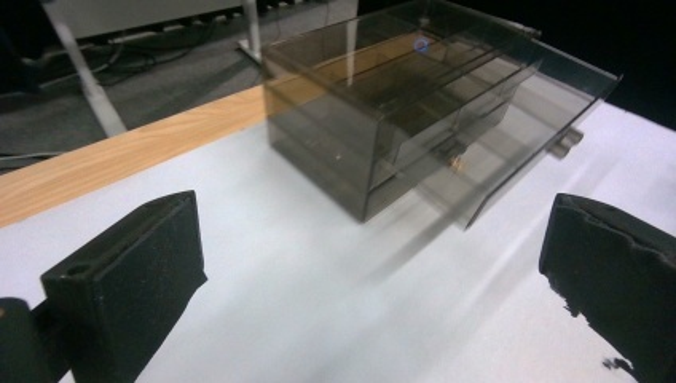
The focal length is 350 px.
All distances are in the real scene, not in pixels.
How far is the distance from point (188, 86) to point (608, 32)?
4.871 feet

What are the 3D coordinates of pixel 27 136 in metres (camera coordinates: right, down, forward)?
(-1.144, -0.202, 1.269)

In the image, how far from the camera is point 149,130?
0.388m

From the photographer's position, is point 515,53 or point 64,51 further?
point 64,51

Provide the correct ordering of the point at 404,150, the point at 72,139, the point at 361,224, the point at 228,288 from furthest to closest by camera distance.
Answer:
1. the point at 72,139
2. the point at 361,224
3. the point at 228,288
4. the point at 404,150

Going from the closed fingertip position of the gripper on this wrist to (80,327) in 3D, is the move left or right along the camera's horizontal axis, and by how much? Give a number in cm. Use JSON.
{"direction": "left", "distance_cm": 5.3}

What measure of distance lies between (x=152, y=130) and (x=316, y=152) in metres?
0.219

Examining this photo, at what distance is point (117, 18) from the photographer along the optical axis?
4.558ft

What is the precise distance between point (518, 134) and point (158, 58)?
1.782m

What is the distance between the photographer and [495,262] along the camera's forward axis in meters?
0.271

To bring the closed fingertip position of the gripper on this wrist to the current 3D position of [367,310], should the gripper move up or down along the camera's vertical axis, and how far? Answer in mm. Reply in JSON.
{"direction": "down", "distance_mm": 75}

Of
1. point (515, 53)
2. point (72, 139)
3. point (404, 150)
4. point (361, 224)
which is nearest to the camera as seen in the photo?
point (404, 150)

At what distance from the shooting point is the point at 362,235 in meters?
0.281

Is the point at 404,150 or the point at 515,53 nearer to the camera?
the point at 404,150

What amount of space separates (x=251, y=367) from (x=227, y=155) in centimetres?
19.9

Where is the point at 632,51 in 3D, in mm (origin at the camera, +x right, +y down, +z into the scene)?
(438, -206, 508)

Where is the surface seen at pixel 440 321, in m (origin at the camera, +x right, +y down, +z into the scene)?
(0.071, 0.089, 0.235)

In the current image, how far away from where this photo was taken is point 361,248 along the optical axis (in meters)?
0.272

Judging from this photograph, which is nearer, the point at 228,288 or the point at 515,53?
the point at 228,288

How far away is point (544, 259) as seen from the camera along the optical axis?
0.287 feet

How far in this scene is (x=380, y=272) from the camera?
0.849 ft

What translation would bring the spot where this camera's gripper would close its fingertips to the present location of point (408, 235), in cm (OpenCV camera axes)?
(4.9, 3.0, 17.1)

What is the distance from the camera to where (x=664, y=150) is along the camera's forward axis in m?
0.384

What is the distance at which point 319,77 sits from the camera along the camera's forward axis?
245mm

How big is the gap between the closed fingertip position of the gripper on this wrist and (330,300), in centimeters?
14.7

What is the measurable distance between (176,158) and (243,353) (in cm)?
19.9

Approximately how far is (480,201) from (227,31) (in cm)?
207.4
